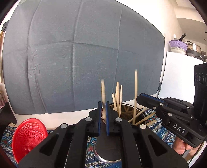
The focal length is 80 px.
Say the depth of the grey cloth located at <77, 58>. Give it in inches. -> around 11.2 in
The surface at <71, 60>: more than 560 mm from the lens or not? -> no
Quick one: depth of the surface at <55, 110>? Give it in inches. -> around 12.3 in
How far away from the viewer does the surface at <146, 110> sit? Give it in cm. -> around 42.5 cm
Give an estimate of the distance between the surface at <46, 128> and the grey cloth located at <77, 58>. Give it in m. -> around 0.316 m
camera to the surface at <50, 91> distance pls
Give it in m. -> around 0.276 m
